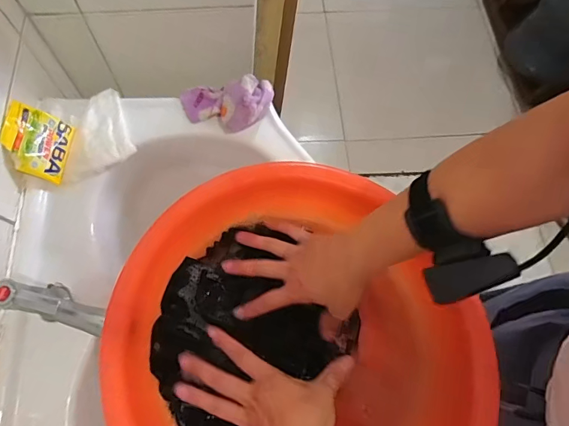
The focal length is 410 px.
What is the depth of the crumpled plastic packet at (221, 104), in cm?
60.9
